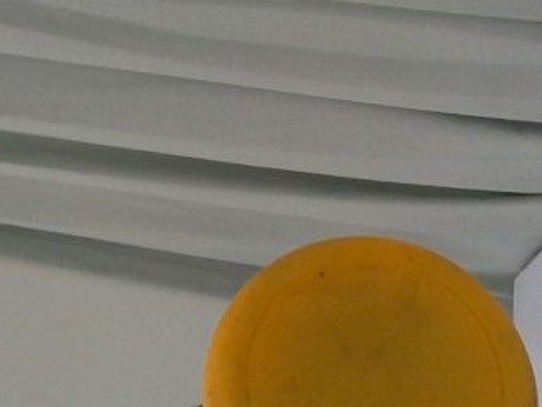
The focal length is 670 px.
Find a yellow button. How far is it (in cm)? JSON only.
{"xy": [369, 402], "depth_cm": 6.7}
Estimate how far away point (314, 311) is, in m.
0.071
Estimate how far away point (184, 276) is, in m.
0.813
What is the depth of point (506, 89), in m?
0.485
